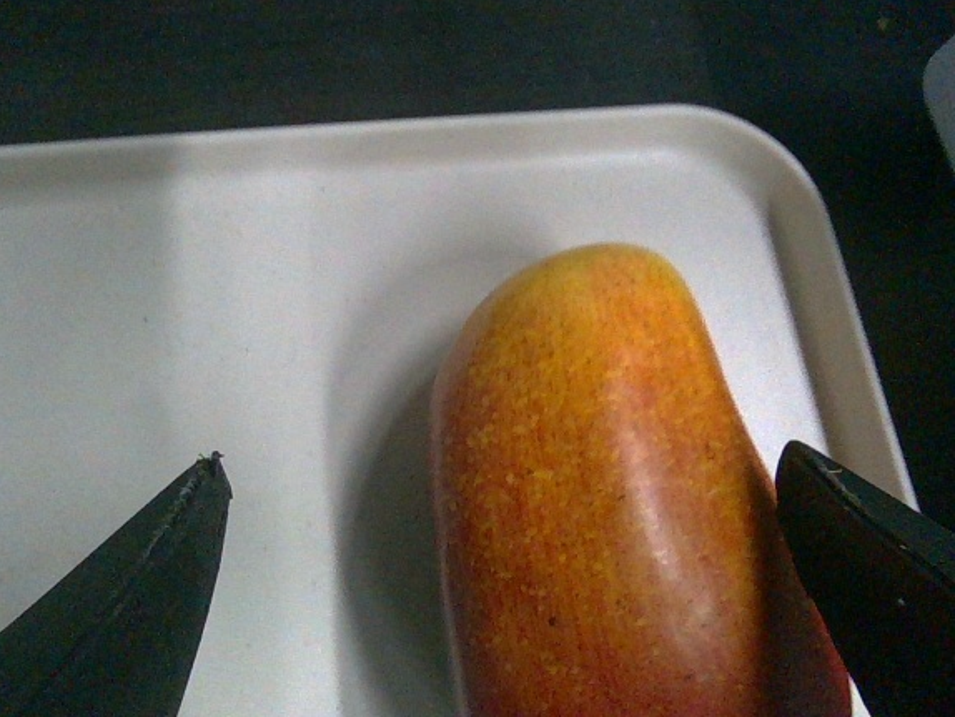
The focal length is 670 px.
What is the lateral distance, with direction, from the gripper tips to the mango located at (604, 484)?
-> 1.4 centimetres to the right
